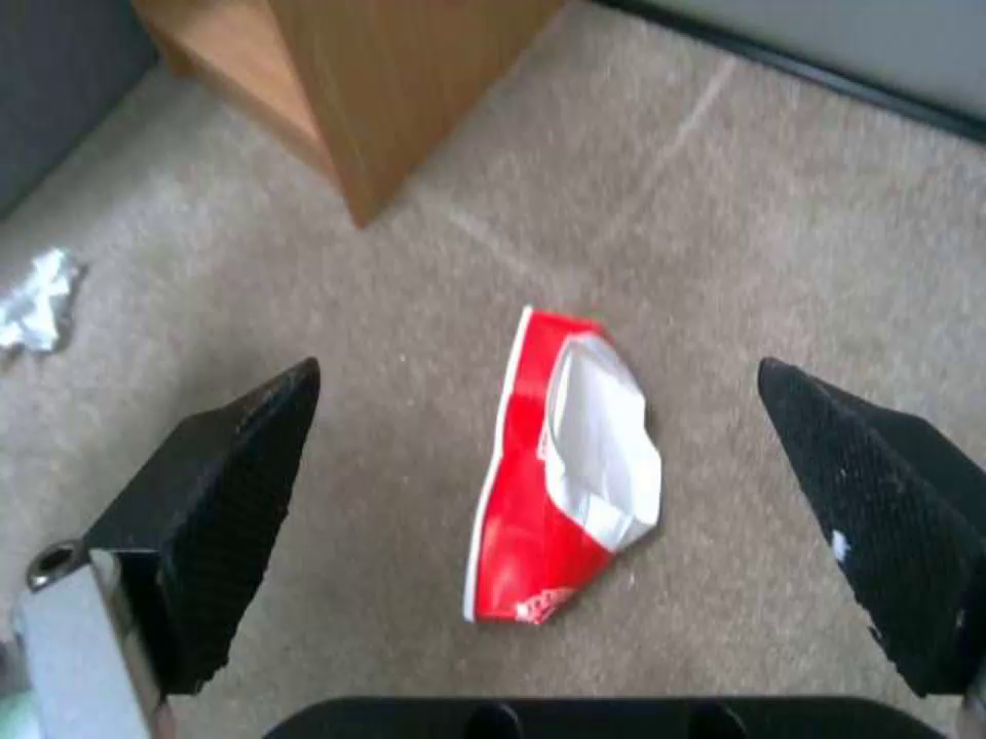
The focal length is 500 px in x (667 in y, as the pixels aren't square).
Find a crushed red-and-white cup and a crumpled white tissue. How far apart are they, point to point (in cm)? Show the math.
Crushed red-and-white cup: at (559, 473), depth ≈ 25.9 cm
Crumpled white tissue: at (38, 301), depth ≈ 51.9 cm
Offset across the image ≈ 52.1 cm
Depth offset = 51.9 - 25.9 = 26.0 cm
Distance = √(offset across the image² + depth offset²) = √(52.1² + 26.0²) = 58.2 cm
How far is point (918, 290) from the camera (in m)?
0.334
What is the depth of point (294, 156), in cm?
52.2
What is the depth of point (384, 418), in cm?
37.4
